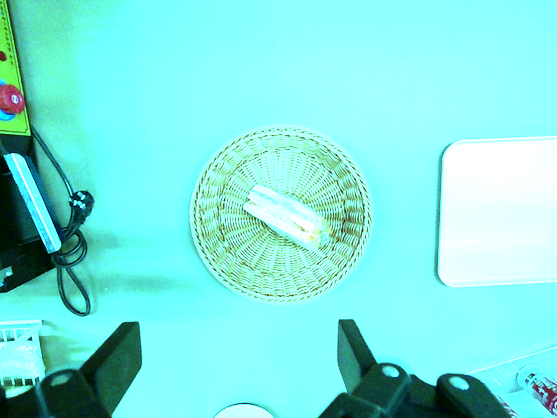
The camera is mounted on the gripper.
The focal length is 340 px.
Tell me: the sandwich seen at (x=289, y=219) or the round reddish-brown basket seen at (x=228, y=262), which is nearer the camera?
The sandwich.
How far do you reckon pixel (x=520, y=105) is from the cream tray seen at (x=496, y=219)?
195 mm.
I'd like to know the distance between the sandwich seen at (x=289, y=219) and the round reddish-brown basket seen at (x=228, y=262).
158 mm.
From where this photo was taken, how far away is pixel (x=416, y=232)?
604 mm.
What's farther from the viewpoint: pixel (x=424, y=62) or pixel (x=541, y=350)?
Pixel (x=541, y=350).
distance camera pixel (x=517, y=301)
629 mm.
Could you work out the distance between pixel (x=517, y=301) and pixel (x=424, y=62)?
470 mm.
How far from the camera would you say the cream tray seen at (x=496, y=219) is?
597 mm.
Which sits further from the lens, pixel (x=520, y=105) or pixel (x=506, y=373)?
Pixel (x=506, y=373).
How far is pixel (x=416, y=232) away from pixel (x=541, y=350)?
350 mm.
